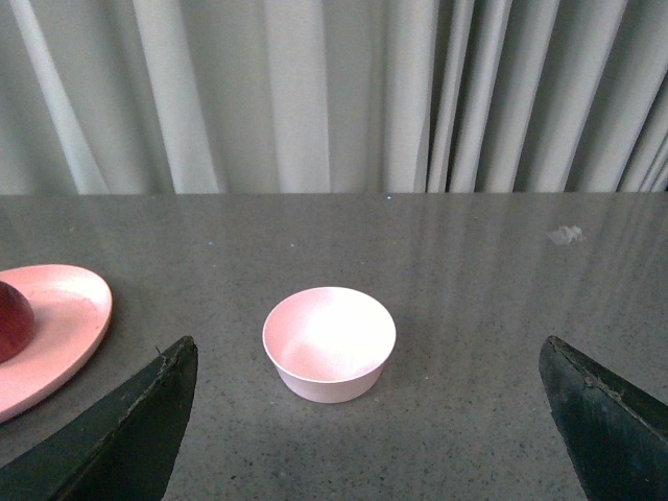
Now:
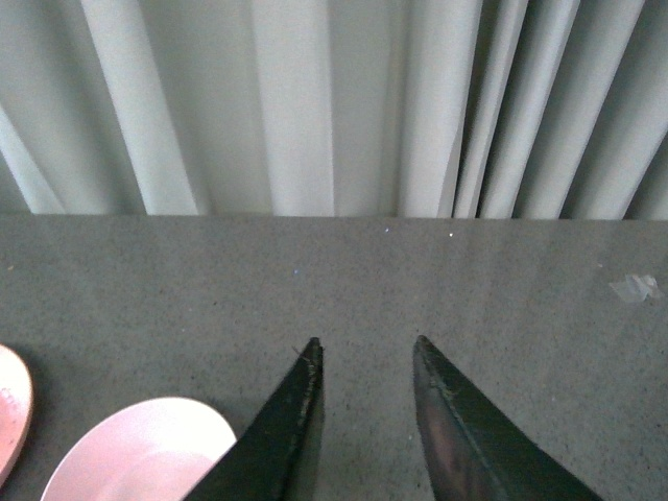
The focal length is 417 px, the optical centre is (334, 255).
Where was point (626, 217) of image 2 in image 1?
[568, 191]
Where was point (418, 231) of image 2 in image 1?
[397, 201]
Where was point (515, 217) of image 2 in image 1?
[476, 190]
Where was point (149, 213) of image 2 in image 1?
[178, 192]
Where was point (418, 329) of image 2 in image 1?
[395, 262]
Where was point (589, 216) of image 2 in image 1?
[537, 190]
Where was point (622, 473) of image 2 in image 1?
[536, 339]
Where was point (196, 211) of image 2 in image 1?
[217, 189]
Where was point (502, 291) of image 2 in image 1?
[462, 239]
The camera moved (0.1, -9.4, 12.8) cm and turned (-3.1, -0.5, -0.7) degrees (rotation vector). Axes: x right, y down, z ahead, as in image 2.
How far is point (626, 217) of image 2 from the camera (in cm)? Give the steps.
Same point in image 1: (568, 191)
Lens distortion: small
Without the rotation = (568, 191) rotated by (3.1, 0.5, 0.7) degrees = (576, 170)
Shift in x = 576 − 626 = -50 px
Pixels from centre = 576 − 334 = 242 px
Depth = (focal length × move right − pixels from centre × move ahead) / shift = (417 × 0.1 − 242 × 12.8) / (-50) = (41.7 − 3097.6) / (-50) = -3055.9 / (-50) = 61.1 cm
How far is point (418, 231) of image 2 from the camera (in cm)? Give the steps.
Same point in image 1: (397, 201)
Lens distortion: small
Without the rotation = (397, 201) rotated by (3.1, 0.5, 0.7) degrees = (402, 179)
Shift in y = 179 − 231 = -52 px
Pixels from centre = 179 − 255 = -76 px
Depth = (focal length × move down − pixels from centre × move ahead) / shift = (417 × (-9.4) − (-76) × 12.8) / (-52) = (-3919.8 − (-972.8)) / (-52) = -2947 / (-52) = 56.7 cm
